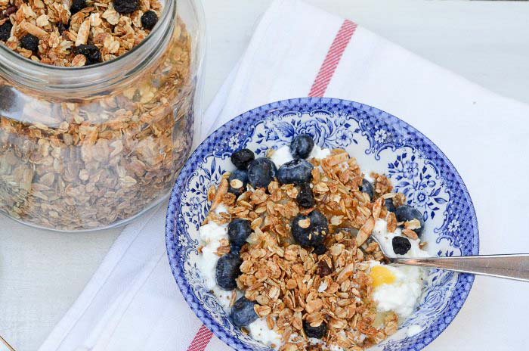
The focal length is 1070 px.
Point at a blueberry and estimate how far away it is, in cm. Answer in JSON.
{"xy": [295, 172], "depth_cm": 51.8}
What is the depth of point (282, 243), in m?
0.514
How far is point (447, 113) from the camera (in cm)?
58.5
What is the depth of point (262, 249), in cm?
50.1
